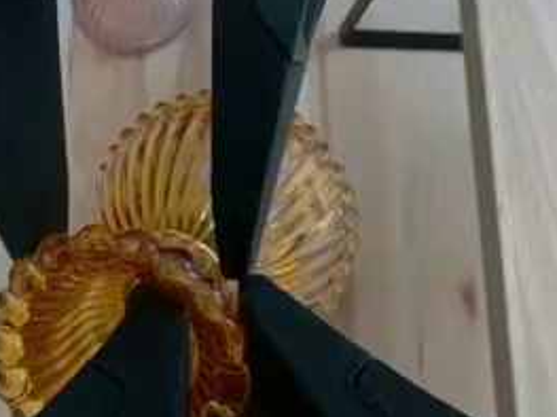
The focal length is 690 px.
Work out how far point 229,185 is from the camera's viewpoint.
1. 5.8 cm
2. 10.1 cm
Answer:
2
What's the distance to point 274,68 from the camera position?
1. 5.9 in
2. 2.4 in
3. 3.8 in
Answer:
3
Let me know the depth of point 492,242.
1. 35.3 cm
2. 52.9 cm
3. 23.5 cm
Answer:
3
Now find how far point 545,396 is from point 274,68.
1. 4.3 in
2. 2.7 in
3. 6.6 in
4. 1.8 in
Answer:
3
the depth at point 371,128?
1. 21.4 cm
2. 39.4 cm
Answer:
2
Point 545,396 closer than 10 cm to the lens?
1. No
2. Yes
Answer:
1
